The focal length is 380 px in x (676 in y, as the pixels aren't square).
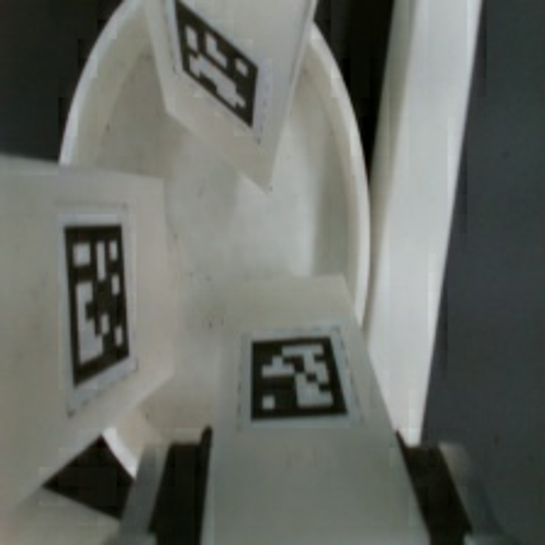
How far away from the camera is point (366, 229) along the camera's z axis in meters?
0.129

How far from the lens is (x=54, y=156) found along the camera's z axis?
0.490 feet

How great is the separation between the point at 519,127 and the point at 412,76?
0.206 ft

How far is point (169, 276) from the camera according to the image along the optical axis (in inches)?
5.53

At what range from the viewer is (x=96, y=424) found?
98 millimetres

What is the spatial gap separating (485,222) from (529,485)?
0.205ft

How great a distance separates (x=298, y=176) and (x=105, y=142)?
69 mm

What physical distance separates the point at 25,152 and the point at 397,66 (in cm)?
14.0

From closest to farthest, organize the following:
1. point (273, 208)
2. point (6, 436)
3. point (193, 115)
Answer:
point (6, 436), point (193, 115), point (273, 208)

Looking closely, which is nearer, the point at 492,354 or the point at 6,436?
the point at 6,436

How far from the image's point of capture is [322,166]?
14.1 cm

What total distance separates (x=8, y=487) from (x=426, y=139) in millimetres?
119

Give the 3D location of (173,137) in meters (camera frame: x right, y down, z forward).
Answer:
(-0.038, -0.027, 0.143)

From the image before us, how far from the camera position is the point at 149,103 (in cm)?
14.0

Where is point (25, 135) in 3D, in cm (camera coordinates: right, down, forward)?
(-9.7, -2.9, 14.9)

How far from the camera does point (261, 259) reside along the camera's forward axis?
14.4cm

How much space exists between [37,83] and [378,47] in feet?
0.434

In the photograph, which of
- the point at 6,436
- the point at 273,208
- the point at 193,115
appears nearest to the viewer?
the point at 6,436

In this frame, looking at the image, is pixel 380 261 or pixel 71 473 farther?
pixel 71 473

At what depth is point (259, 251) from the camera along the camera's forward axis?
0.473 ft

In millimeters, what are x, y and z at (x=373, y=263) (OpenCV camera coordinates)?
(32, -1, 126)

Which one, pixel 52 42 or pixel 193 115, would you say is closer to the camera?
pixel 193 115

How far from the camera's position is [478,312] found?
0.504 ft
